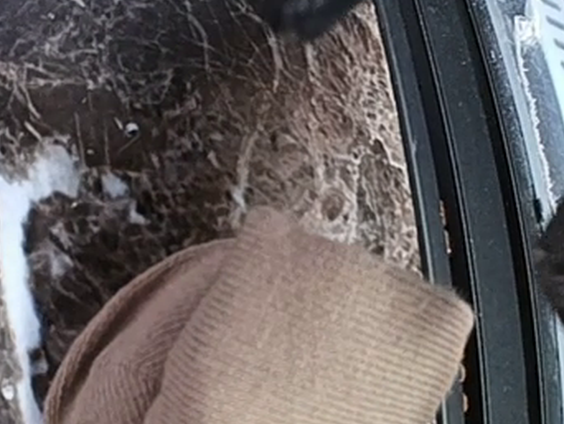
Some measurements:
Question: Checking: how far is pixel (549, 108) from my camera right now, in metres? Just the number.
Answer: 0.194

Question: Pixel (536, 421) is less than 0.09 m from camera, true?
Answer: No

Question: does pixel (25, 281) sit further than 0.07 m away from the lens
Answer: Yes

